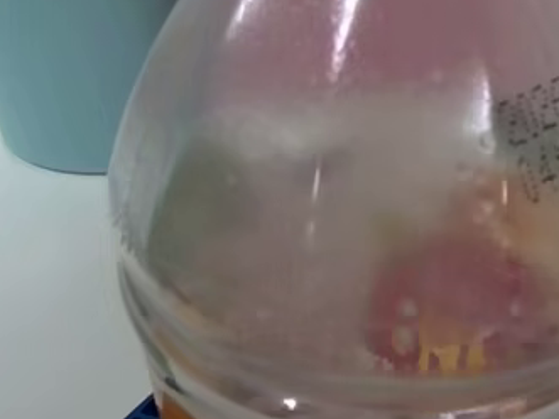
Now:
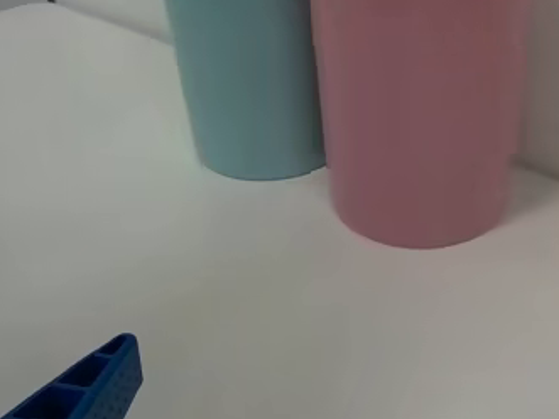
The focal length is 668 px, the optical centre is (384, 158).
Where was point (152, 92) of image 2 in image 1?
out of view
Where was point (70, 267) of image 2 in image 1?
out of view
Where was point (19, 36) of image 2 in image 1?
out of view
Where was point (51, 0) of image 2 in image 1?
out of view
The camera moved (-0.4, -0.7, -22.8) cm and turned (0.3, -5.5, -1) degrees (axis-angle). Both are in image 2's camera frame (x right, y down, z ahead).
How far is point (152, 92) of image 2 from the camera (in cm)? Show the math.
Same point in image 1: out of view, so can't triangulate
Estimated depth ≈ 72.9 cm
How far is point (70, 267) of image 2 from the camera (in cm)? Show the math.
Same point in image 1: out of view, so can't triangulate
Estimated depth ≈ 47.9 cm
